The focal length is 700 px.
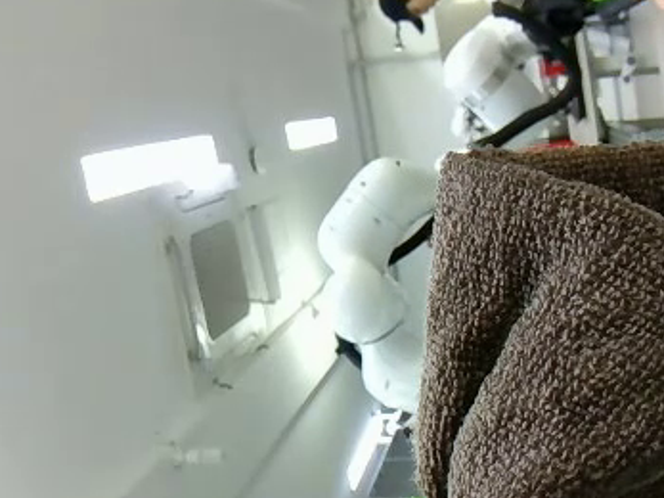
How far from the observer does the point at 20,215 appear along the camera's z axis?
2248mm

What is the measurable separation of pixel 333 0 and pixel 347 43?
39.3cm

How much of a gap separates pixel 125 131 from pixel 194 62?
793 millimetres

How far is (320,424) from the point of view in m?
4.393

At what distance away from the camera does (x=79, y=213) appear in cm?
255.0

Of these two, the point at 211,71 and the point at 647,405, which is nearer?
the point at 647,405

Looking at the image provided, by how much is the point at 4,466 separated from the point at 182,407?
107.3 cm

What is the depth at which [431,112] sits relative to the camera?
6.085m

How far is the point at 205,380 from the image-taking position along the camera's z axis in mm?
3201

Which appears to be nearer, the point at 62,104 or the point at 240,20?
the point at 62,104

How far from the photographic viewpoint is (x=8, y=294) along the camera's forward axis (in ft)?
7.064

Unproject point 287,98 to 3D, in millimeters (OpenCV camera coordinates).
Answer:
(-292, -1016, 4628)

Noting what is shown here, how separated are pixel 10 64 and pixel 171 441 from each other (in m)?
1.678

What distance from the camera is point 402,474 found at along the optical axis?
507.5cm

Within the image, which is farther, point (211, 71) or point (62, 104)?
point (211, 71)

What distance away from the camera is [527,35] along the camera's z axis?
2.974ft

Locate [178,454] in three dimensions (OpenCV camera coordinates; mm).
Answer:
(-652, 863, 2817)

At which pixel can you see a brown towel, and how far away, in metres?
(594, 408), 0.107 metres
